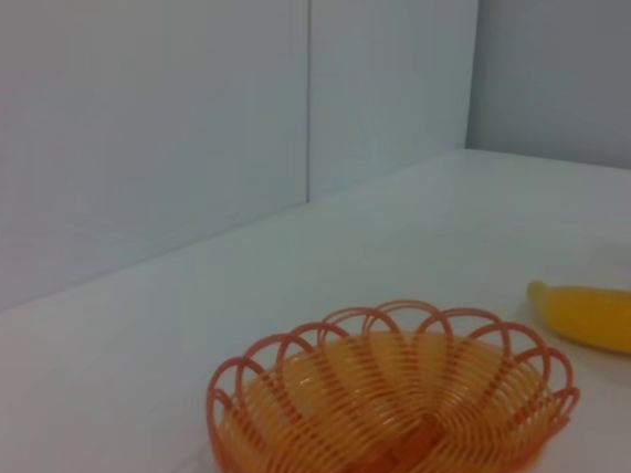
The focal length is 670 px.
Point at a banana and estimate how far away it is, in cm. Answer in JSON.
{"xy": [584, 316], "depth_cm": 40.5}
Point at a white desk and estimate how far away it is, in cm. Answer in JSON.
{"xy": [88, 420], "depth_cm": 35.2}
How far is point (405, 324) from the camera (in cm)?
44.1
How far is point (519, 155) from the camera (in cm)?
90.3
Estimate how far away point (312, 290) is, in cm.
49.8
